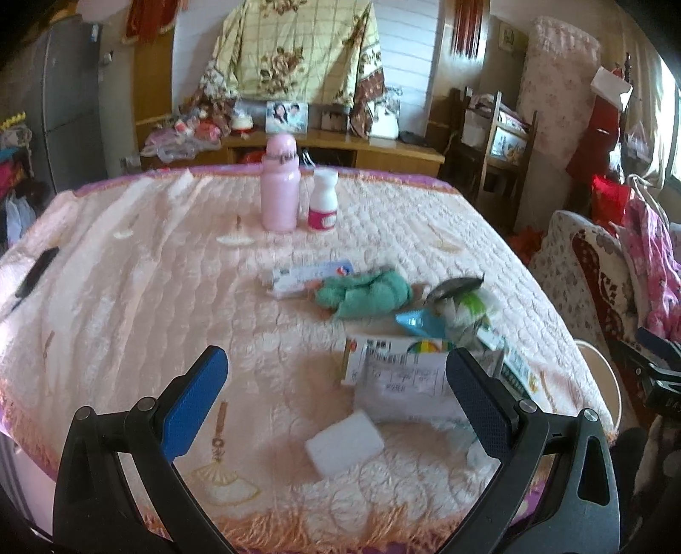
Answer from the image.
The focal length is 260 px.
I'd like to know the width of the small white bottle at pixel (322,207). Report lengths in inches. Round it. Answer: 2
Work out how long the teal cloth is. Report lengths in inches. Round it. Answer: 5
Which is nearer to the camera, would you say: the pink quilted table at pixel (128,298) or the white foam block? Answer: white foam block
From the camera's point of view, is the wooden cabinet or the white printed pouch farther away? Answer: wooden cabinet
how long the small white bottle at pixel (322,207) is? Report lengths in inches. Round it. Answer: 4
